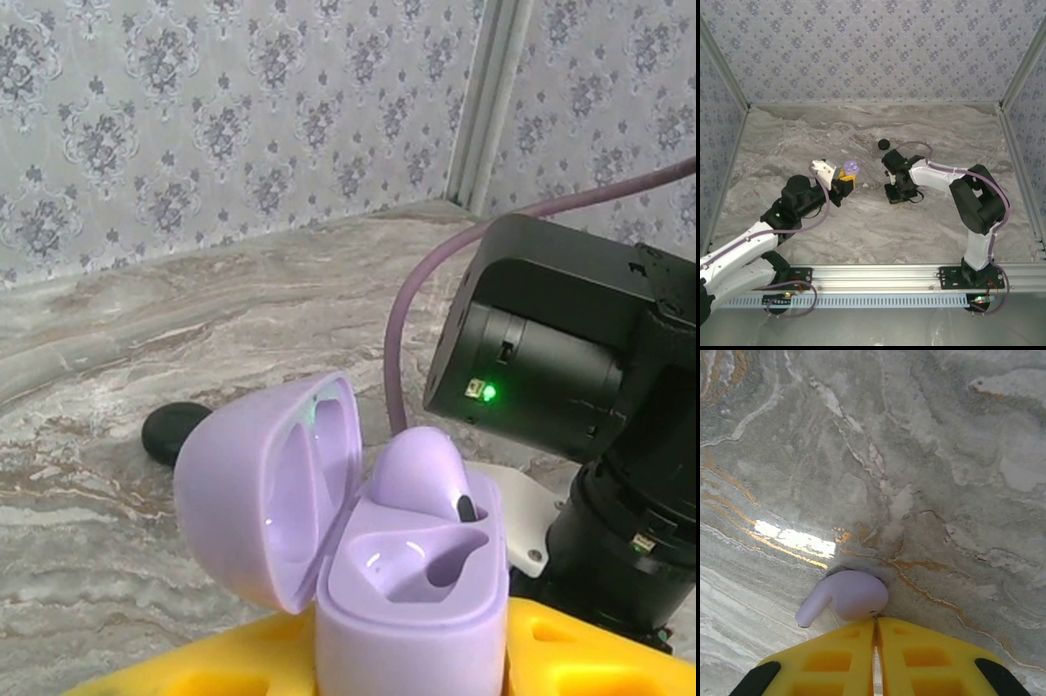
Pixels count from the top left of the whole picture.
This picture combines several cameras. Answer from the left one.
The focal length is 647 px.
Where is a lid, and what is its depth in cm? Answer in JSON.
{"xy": [266, 485], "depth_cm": 6.7}
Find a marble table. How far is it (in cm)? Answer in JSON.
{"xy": [20, 525], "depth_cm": 34.9}
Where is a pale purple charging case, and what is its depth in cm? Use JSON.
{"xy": [401, 575], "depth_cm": 7.6}
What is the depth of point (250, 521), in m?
0.07
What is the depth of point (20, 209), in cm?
52.1
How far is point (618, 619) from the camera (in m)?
0.24
